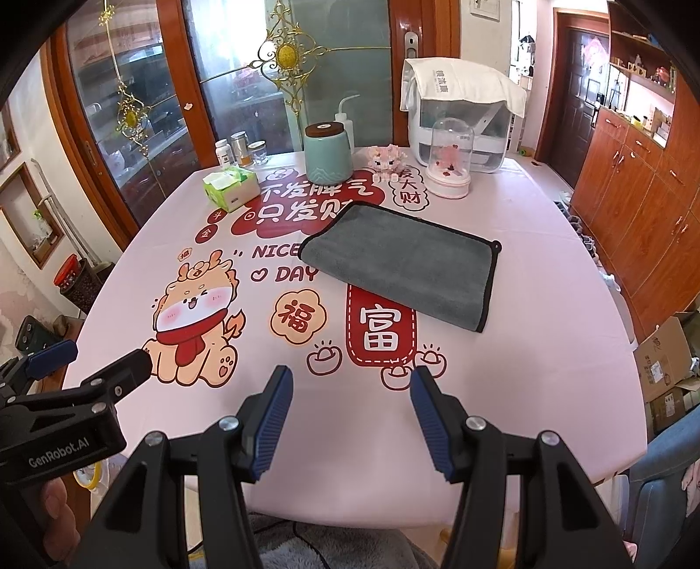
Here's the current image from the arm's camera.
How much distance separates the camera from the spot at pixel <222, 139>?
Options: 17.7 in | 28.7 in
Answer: 28.7 in
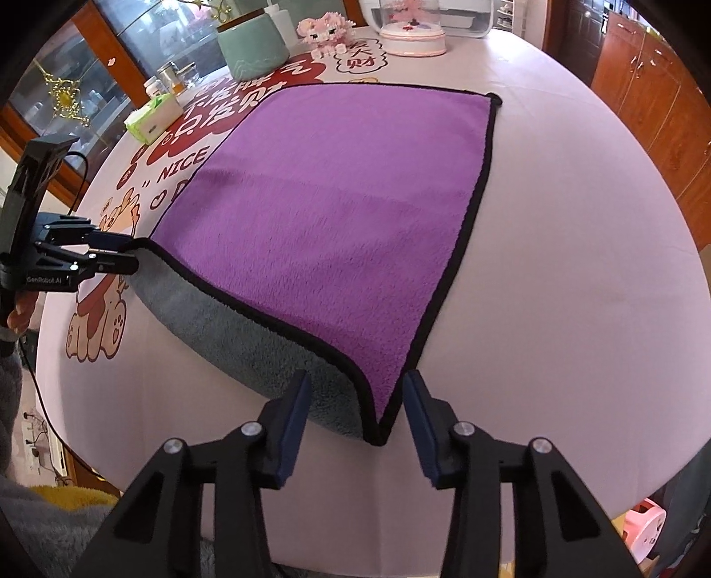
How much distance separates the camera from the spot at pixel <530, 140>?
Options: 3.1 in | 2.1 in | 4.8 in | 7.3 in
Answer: 7.3 in
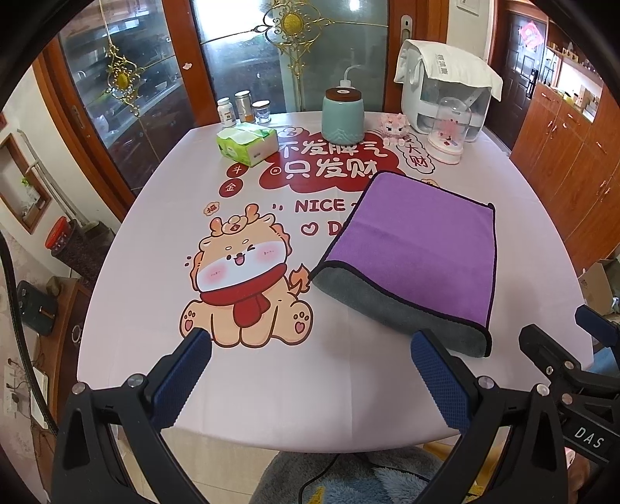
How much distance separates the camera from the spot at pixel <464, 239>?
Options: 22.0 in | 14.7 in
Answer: 14.7 in
